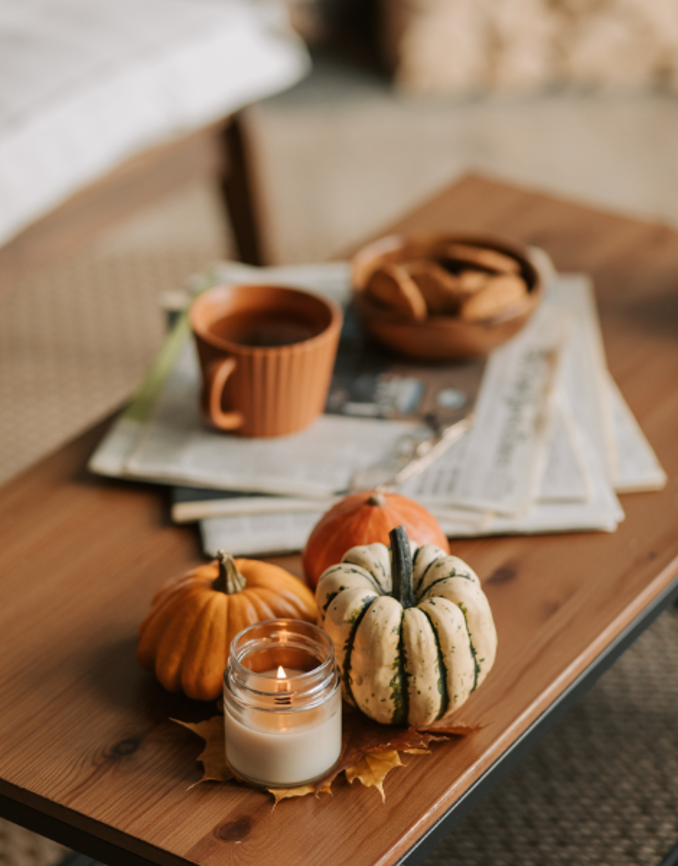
[INFO] the glass candle jar span (metres): 0.083
[INFO] the wooden bowl tip-to-tip length (metres): 0.130
[INFO] estimated width of the green and white striped squash (metres): 0.097
[INFO] the orange pumpkin at <214, 619> length (metres): 0.093
[INFO] Distance (the green and white striped squash at <407, 630>, the wooden bowl at <439, 326>) (metres): 0.356
[INFO] the glass candle jar real width (metres): 0.058
